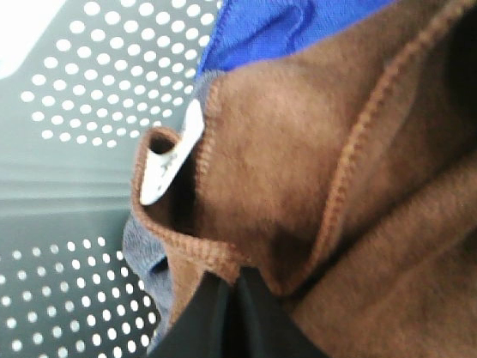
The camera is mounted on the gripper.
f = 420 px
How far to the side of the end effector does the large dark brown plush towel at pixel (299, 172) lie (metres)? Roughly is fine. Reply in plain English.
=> Compared with the fingertips, the large dark brown plush towel at pixel (299, 172) sits off to the side by 0.02 m right.
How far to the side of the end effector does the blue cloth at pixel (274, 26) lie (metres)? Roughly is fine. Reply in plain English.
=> Compared with the fingertips, the blue cloth at pixel (274, 26) sits off to the side by 0.02 m right.
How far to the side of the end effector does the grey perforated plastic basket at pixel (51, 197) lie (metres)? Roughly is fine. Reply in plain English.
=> Compared with the fingertips, the grey perforated plastic basket at pixel (51, 197) sits off to the side by 0.10 m left.
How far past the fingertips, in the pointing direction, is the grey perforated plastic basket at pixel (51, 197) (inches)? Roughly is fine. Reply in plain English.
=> The axial distance from the jaws to the grey perforated plastic basket at pixel (51, 197) is 5 in.
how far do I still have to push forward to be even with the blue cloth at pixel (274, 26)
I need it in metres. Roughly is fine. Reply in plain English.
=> The approach depth from the fingertips to the blue cloth at pixel (274, 26) is about 0.12 m.
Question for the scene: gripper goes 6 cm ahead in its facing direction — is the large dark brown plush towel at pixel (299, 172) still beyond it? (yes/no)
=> No
